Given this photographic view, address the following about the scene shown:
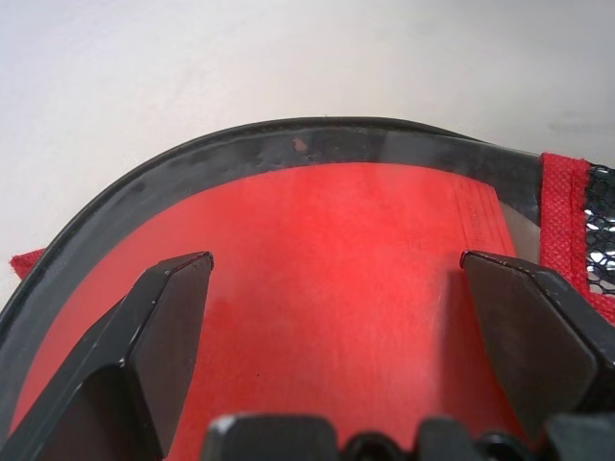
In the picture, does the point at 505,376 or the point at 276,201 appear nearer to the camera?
the point at 505,376

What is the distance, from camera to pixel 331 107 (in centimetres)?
20.0

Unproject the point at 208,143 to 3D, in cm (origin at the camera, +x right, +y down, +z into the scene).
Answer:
(-3.8, -3.5, 14.5)

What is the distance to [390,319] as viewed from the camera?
4.01 inches

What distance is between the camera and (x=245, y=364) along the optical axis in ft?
0.32

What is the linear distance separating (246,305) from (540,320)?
7.3 centimetres

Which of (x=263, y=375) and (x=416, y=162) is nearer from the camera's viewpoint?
(x=263, y=375)

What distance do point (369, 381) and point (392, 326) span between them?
1.6 centimetres

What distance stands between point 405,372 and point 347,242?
0.138ft

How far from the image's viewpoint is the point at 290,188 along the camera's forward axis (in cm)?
13.4

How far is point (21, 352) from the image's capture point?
106 millimetres

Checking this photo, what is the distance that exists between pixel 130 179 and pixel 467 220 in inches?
4.62

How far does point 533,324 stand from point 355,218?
2.48 inches

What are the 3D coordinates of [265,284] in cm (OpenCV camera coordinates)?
(-1.3, 1.5, 11.2)

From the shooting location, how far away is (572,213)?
0.366 ft

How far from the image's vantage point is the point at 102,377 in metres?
0.06

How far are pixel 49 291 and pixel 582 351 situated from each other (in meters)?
0.14

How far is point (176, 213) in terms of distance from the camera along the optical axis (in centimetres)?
13.4

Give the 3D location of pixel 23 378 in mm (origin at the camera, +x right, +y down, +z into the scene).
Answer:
(-79, 41, 103)

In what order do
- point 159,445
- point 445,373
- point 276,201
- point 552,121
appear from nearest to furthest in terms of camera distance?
point 159,445
point 445,373
point 276,201
point 552,121

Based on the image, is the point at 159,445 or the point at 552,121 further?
the point at 552,121

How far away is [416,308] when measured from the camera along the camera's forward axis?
0.10 m

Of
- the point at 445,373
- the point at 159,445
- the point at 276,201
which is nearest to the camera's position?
the point at 159,445
